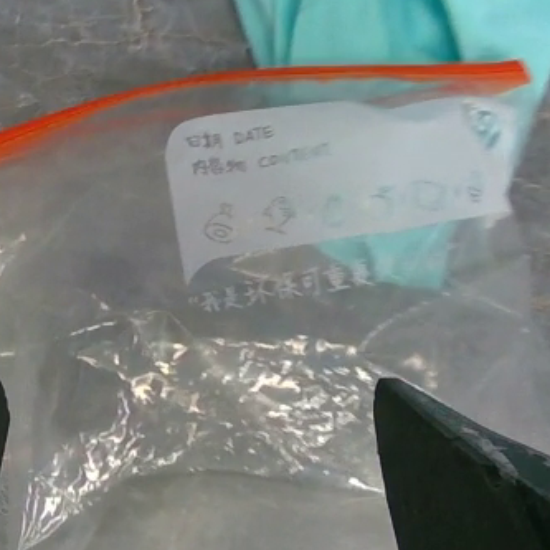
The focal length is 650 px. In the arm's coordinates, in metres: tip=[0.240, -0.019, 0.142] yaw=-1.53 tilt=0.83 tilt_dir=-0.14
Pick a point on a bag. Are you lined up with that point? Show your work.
Bag: at (151, 279)
Going straight down, the gripper lands at: (131, 337)
Gap right in the picture: about 0.009 m
Gap up in the picture: about 0.024 m
Picture right, in the arm's axes = (cos(yaw), sin(yaw)) = (cos(-1.53), sin(-1.53)) = (0.041, -0.999)
Picture up, in the arm's axes = (-sin(yaw), cos(yaw)) = (0.999, 0.041)
Move = gap right * picture right + gap up * picture up = 0.009 * (0.041, -0.999) + 0.024 * (0.999, 0.041) = (0.024, -0.008) m
New position = tip + move = (0.240, -0.019) + (0.024, -0.008) = (0.264, -0.027) m
Length of the move = sqrt(0.024^2 + (-0.008)^2) = 0.025 m
Lined up (within 0.02 m)? 0.025 >= 0.02, so no
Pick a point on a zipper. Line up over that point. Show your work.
Zipper: at (493, 76)
Going straight down, the gripper lands at: (131, 337)
Gap right in the picture: about 0.141 m
Gap up in the picture: about 0.104 m
Picture right, in the arm's axes = (cos(yaw), sin(yaw)) = (cos(-1.53), sin(-1.53)) = (0.041, -0.999)
Picture up, in the arm's axes = (-sin(yaw), cos(yaw)) = (0.999, 0.041)
Move = gap right * picture right + gap up * picture up = 0.141 * (0.041, -0.999) + 0.104 * (0.999, 0.041) = (0.110, -0.137) m
New position = tip + move = (0.240, -0.019) + (0.110, -0.137) = (0.350, -0.156) m
Length of the move = sqrt(0.110^2 + (-0.137)^2) = 0.176 m
Lined up already (within 0.02 m)? 0.176 >= 0.02, so no
